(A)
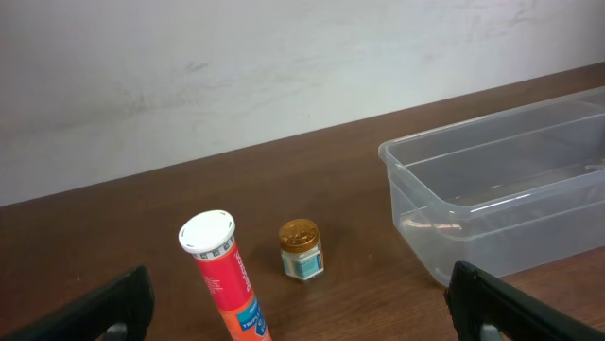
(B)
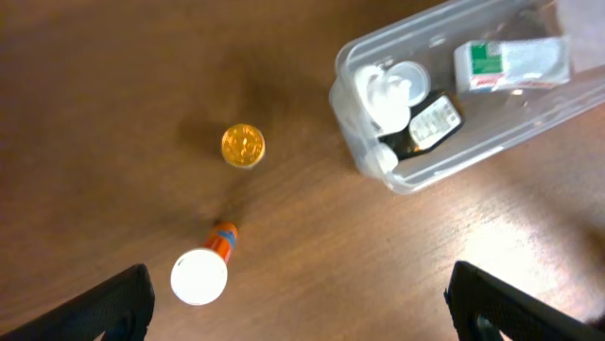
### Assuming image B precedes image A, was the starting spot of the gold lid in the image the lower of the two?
no

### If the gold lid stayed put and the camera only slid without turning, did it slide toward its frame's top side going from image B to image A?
yes

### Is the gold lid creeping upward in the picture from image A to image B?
yes

